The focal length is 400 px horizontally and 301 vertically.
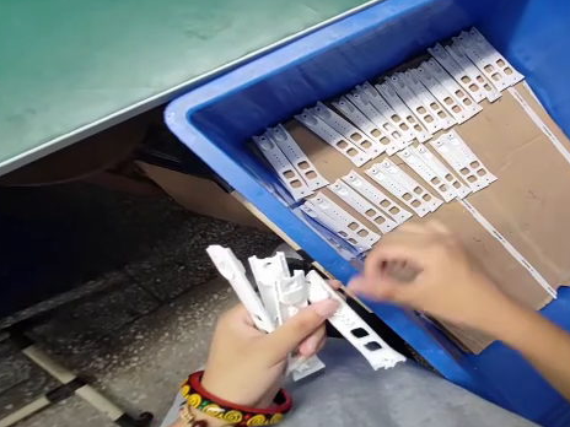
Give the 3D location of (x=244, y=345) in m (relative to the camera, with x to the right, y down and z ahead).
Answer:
(-0.022, 0.110, 0.282)

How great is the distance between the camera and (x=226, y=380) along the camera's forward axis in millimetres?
278

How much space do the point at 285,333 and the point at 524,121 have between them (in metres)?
0.459

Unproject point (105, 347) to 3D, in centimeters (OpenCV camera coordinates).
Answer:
(-48.1, 51.1, 143.3)

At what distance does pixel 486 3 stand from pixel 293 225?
416mm

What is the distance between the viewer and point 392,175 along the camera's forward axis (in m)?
0.497

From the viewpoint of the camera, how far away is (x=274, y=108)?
0.495 meters

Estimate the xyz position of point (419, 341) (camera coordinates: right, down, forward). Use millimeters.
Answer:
(111, 145, 330)

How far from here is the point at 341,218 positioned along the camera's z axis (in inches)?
20.16

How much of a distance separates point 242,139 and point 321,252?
0.243m

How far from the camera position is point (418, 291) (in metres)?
0.255

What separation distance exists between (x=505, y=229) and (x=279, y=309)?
381 mm

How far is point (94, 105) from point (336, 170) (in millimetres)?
255

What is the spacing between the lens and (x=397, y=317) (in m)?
0.331

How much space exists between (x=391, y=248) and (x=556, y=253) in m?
0.393

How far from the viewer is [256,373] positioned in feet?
0.896

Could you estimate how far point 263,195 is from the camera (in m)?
0.326

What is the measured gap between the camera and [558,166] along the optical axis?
48.0 centimetres
